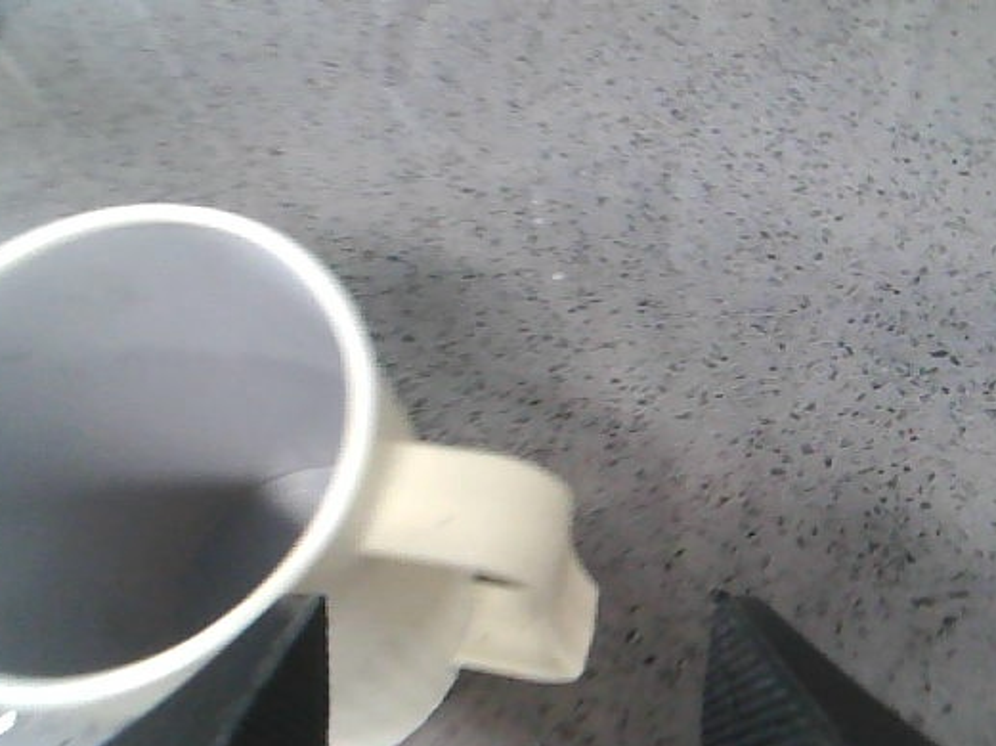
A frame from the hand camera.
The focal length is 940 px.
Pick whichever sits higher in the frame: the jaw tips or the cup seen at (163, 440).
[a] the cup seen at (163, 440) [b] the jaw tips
a
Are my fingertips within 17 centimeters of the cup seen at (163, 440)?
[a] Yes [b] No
a
